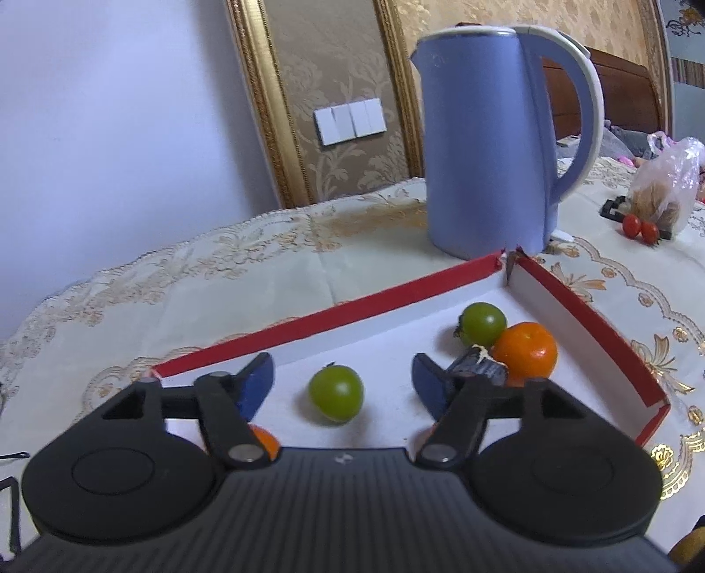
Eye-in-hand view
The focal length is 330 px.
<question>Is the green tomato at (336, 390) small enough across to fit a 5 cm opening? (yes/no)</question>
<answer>Yes.</answer>
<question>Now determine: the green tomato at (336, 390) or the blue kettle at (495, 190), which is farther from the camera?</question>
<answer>The blue kettle.</answer>
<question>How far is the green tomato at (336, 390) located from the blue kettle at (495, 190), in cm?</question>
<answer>22.1 cm.</answer>
